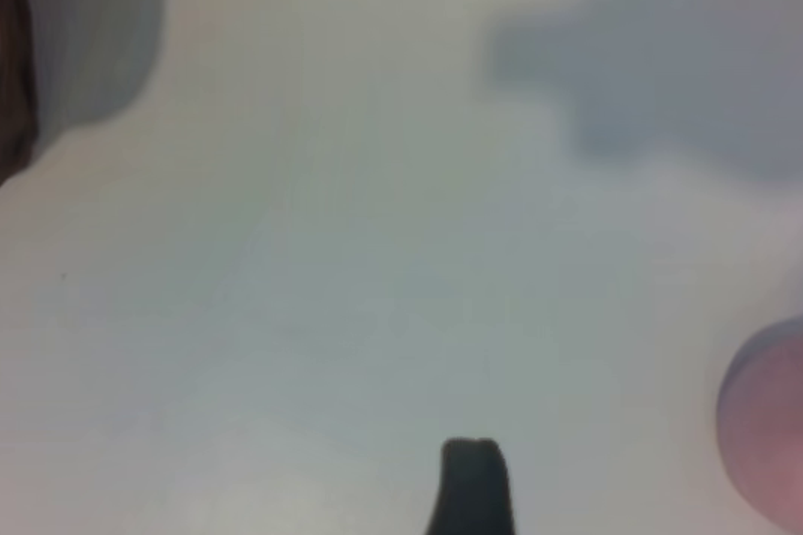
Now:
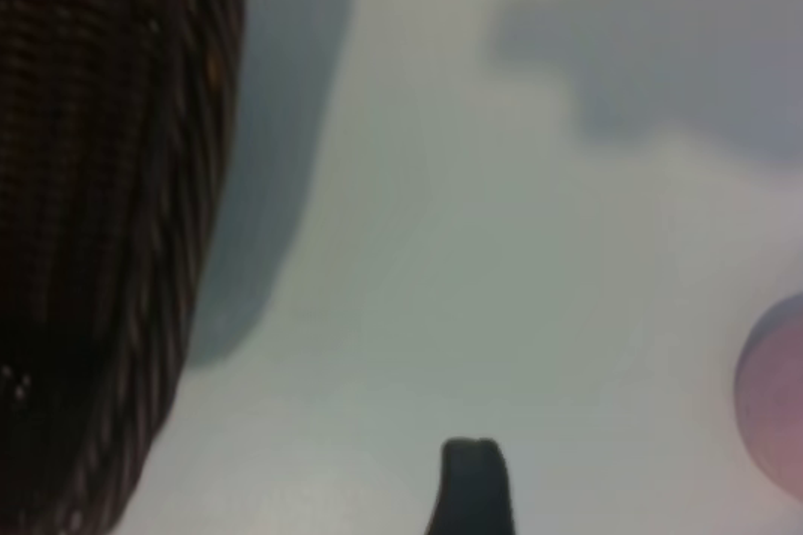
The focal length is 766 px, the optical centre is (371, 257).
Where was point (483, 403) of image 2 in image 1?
[467, 420]
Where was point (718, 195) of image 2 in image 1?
[706, 221]
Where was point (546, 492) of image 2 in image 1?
[527, 511]
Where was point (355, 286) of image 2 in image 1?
[344, 299]
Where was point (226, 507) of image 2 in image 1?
[206, 517]
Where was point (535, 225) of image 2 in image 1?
[525, 244]
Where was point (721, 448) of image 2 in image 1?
[702, 472]
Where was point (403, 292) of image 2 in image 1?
[392, 307]
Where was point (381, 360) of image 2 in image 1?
[367, 374]
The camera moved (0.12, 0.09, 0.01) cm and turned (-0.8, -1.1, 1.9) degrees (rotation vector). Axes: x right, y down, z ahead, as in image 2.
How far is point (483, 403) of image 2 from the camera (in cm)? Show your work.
Match in image 1: (467, 420)
Lens distortion: small
Without the rotation = (467, 420) rotated by (0.8, 1.1, -1.9) degrees = (487, 406)
Disparity in x = 487 - 483 = 4 px, too small to triangulate
Estimated depth ≈ 22.8 cm
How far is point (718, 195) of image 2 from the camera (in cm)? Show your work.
Match in image 1: (706, 221)
Lens distortion: small
Without the rotation = (706, 221) rotated by (0.8, 1.1, -1.9) degrees = (722, 198)
Disparity in x = 722 - 718 = 4 px, too small to triangulate
Estimated depth ≈ 22.7 cm
